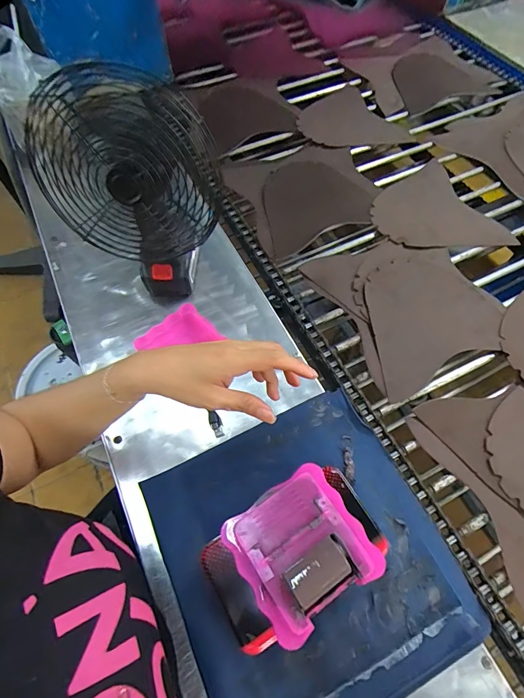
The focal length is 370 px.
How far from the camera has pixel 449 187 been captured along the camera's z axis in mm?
746

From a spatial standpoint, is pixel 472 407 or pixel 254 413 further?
pixel 472 407

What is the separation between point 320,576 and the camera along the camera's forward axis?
12.10 inches

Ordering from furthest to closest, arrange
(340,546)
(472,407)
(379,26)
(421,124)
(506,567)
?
(379,26)
(421,124)
(472,407)
(506,567)
(340,546)

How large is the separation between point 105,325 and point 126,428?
171mm

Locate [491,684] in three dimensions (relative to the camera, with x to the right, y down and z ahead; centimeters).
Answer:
(23.2, 33.9, 37.8)

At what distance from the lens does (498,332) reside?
58.1 cm

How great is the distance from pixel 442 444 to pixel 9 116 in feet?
2.942

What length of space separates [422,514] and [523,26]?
1.296 meters

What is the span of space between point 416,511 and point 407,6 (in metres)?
1.326

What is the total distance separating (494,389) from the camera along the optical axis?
0.542 m

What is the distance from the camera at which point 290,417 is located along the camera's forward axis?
49.6cm

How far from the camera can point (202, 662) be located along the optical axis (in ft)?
1.237

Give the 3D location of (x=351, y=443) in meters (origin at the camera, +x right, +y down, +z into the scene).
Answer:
(0.115, 0.122, 0.481)

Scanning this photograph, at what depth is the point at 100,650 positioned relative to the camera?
235mm

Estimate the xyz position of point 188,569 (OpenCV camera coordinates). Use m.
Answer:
(-0.083, 0.250, 0.423)

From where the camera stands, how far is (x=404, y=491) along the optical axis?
46.3 centimetres

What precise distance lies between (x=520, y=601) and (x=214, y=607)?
345mm

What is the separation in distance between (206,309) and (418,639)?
0.496m

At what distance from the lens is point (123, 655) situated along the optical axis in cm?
24.6

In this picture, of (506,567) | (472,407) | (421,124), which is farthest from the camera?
(421,124)

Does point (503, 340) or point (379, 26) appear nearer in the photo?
point (503, 340)
